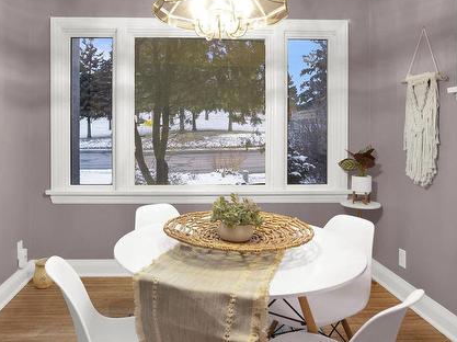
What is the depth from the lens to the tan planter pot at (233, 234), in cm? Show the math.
Edges: (218, 232), (253, 234)
True size across the line of sight ≈ 16.0 cm
Size in pixels = √((253 − 218)² + (234 − 232)²) = 35 px
Focal length ≈ 380 px
Distance = focal length × true size ÷ size in pixels = 380 × 16.0 ÷ 35 = 173.7 cm
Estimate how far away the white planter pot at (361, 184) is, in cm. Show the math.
Edges: (351, 185), (371, 185)
True size across the line of sight ≈ 17.0 cm
Size in pixels = 371 − 351 = 20 px
Distance = focal length × true size ÷ size in pixels = 380 × 17.0 ÷ 20 = 323.0 cm
